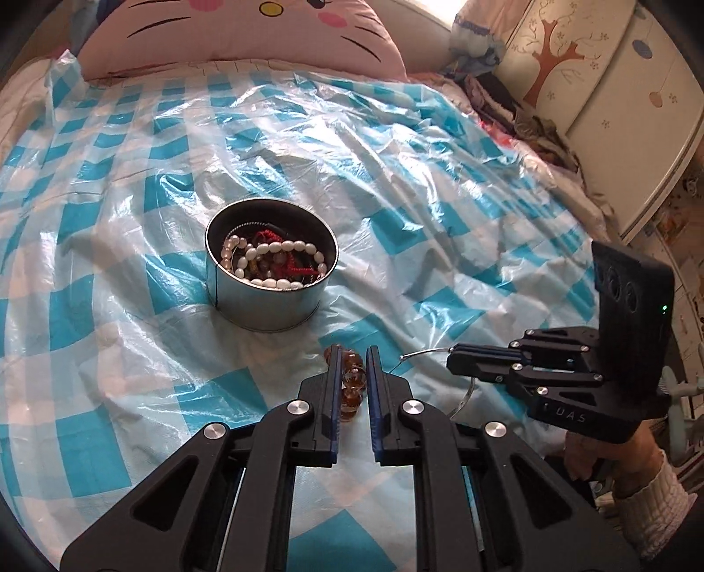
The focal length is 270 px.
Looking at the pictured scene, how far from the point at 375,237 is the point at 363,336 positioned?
11.7 centimetres

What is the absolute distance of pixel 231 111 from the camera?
379 millimetres

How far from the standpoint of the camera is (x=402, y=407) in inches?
3.08

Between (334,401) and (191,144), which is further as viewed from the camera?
(191,144)

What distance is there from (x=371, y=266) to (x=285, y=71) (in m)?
0.67

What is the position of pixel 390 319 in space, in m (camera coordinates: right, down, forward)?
(0.034, 0.028, 0.227)

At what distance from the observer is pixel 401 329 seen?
21.9 cm

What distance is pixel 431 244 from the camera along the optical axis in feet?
0.93

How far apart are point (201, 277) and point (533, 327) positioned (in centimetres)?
34.4

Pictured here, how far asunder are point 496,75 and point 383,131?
1.43 metres

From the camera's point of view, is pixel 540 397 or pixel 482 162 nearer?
pixel 540 397

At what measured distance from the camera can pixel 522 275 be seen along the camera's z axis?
12.15 inches

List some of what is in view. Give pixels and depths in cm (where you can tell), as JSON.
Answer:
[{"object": "round metal tin", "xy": [273, 303], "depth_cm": 16.5}, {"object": "blue-checked plastic sheet", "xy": [131, 219], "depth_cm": 18.0}, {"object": "amber bead bracelet", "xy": [352, 389]}, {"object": "pink cat-face pillow", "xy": [242, 34]}, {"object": "white painted wardrobe", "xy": [616, 88]}, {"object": "thin silver bangle", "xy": [422, 352]}]

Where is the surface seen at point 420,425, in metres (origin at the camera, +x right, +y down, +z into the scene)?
(0.021, 0.041, 0.071)

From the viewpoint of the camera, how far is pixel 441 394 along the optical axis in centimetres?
18.7

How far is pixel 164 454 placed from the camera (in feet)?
0.32

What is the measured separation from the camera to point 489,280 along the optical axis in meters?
0.31

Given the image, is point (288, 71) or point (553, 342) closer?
point (553, 342)
